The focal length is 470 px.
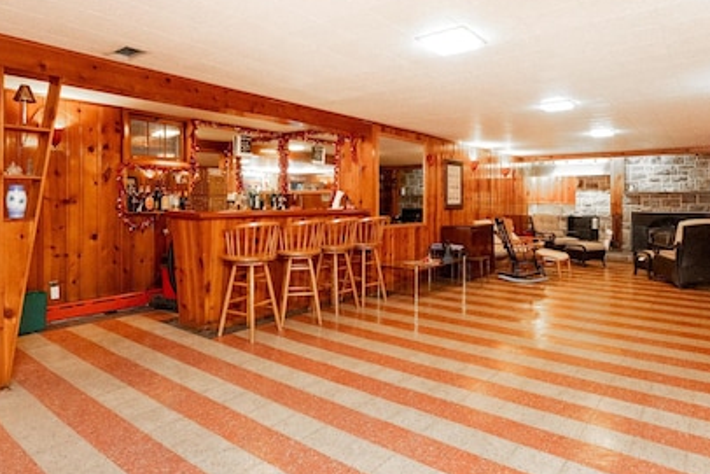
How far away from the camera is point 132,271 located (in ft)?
20.2

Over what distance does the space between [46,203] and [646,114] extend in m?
7.74

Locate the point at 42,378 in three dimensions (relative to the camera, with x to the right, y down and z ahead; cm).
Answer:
(-236, 106, 363)

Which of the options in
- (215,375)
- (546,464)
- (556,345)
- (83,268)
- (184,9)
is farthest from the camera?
(83,268)

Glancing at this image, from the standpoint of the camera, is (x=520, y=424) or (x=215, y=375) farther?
(x=215, y=375)

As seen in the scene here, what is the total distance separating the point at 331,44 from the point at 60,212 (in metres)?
4.02

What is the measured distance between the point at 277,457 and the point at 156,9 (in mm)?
2772

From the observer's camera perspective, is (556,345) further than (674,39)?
Yes

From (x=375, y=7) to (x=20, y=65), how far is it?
2719 mm

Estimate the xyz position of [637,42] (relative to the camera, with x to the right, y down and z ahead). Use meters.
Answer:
(2.14, -1.48, 3.44)

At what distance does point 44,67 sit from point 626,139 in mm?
9200

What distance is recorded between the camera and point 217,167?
8025 millimetres

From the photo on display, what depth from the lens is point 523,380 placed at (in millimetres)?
3491

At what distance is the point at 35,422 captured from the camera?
9.64ft

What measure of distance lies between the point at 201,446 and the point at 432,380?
1.65 metres

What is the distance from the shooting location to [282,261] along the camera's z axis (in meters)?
5.52

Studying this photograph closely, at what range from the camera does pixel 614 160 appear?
11.4 meters

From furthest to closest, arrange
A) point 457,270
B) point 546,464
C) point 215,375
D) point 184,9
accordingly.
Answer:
point 457,270
point 215,375
point 184,9
point 546,464

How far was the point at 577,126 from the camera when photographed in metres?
7.40

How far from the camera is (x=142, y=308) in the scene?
19.3 feet

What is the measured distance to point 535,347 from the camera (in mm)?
4265

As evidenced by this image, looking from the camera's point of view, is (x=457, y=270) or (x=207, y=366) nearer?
(x=207, y=366)

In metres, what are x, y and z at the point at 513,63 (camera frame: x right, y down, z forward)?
(1.39, -1.53, 4.01)
